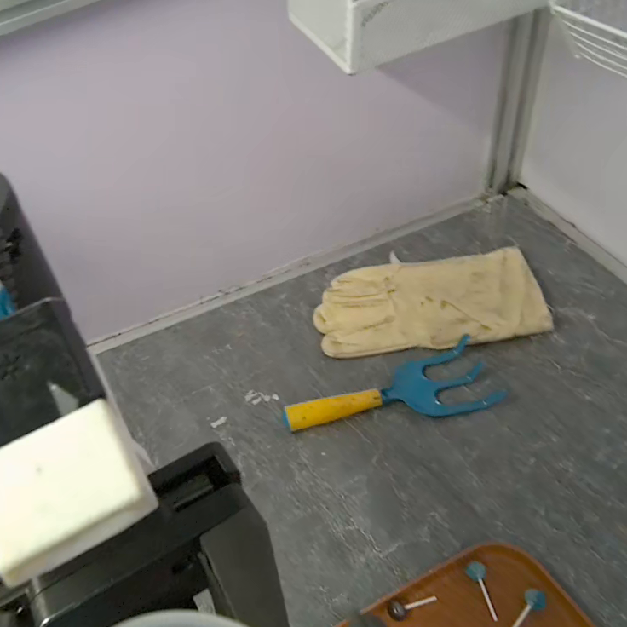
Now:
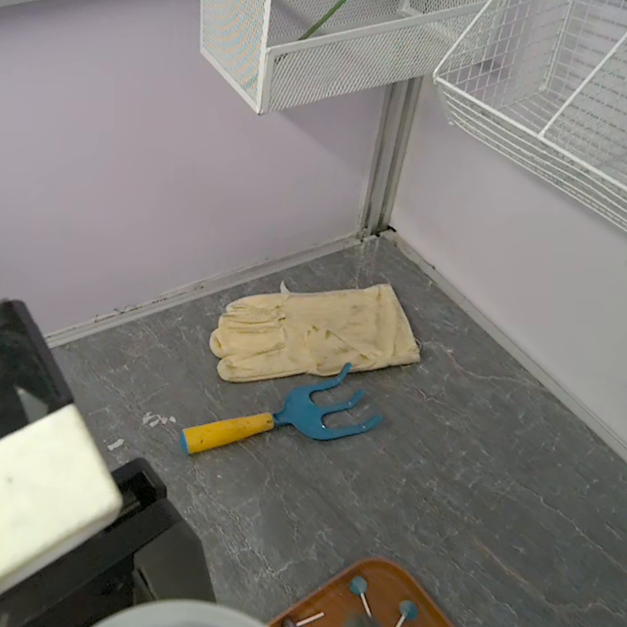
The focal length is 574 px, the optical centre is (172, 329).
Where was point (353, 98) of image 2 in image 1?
[463, 44]
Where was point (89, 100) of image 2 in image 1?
[180, 84]
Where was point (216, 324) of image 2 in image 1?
[320, 299]
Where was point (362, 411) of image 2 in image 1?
[483, 385]
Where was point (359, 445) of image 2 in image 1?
[479, 422]
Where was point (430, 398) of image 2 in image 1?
[566, 370]
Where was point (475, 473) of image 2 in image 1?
[622, 452]
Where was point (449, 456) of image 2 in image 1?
[589, 433]
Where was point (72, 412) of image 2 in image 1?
moved
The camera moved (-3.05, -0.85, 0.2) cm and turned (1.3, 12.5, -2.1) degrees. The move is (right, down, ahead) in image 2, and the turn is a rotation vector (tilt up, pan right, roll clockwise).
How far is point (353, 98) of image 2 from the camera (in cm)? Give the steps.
In image 1: (463, 44)
Lens distortion: small, but non-square pixels can throw off triangulation
Depth by eye ≈ 75.7 cm
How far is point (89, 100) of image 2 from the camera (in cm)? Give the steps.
In image 1: (180, 84)
Lens distortion: small, but non-square pixels can throw off triangulation
Depth by eye ≈ 61.9 cm
